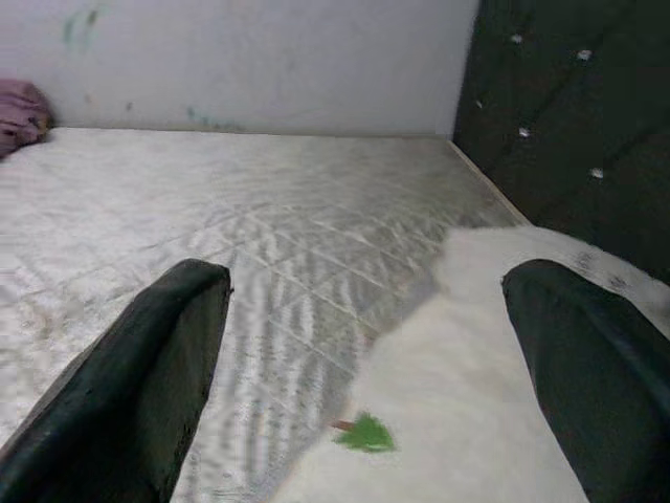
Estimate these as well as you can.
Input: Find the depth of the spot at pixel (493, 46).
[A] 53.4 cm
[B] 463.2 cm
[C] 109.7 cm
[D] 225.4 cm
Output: [C] 109.7 cm
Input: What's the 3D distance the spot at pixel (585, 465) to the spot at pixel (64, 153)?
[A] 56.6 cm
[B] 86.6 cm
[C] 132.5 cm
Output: [C] 132.5 cm
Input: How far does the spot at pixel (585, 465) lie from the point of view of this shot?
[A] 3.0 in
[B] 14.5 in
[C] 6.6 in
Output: [A] 3.0 in
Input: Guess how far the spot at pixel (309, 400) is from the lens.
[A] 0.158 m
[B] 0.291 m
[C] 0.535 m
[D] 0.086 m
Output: [C] 0.535 m
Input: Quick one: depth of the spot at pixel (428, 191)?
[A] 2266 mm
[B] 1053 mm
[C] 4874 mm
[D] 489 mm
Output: [B] 1053 mm
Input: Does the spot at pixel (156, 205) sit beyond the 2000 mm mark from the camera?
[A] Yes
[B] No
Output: [B] No
